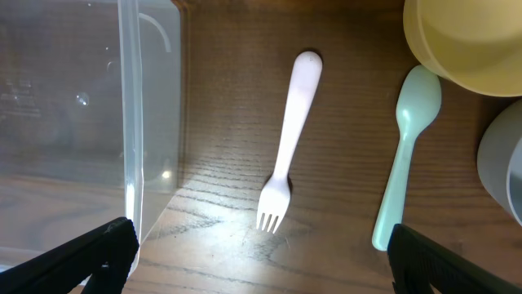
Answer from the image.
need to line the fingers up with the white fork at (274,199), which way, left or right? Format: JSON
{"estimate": "right"}

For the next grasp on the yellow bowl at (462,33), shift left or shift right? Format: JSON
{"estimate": "right"}

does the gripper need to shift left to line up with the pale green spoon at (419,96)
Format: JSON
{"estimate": false}

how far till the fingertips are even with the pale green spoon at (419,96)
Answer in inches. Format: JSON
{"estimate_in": 5.0}

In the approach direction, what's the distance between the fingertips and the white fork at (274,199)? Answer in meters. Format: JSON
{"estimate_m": 0.115}

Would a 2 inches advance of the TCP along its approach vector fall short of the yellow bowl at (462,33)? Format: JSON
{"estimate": true}

